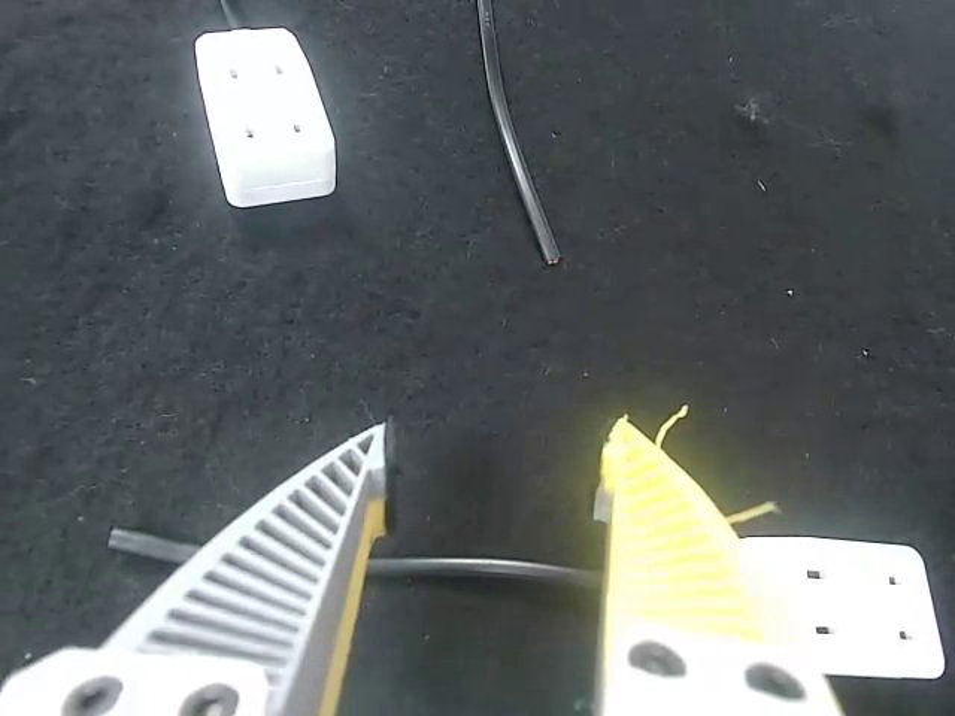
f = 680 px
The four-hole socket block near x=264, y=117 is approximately 30 mm in width.
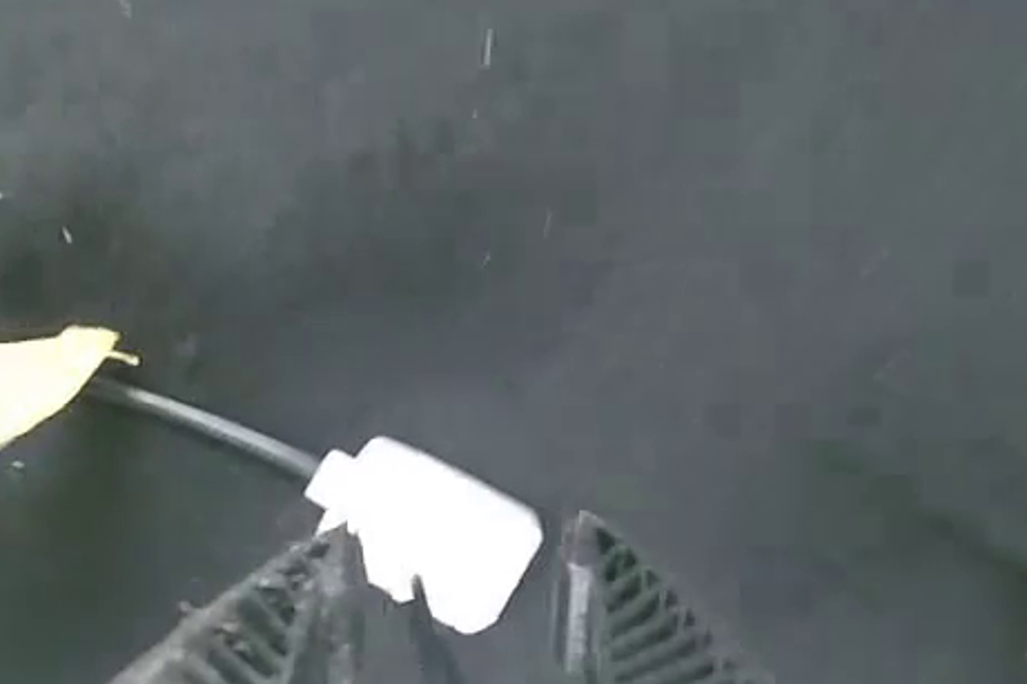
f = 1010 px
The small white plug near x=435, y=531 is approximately 37 mm in width.
